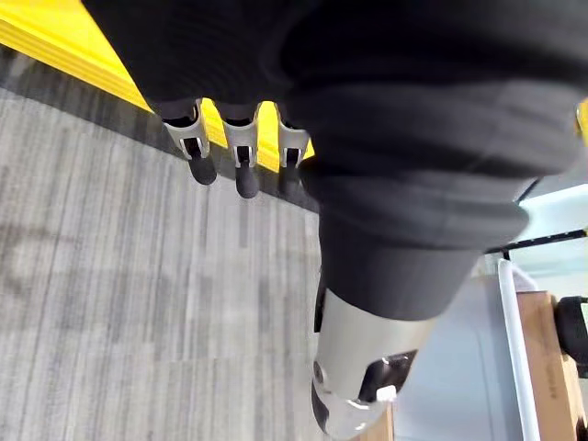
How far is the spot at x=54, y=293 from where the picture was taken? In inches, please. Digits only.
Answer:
18.1
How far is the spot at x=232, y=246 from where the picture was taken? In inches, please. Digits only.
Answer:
28.0
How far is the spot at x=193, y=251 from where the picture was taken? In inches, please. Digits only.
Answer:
25.1
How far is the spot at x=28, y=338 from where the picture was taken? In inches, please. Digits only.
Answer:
16.8
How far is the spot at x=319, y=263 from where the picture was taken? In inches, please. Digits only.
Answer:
35.7
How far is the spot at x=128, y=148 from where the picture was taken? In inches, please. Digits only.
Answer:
23.1
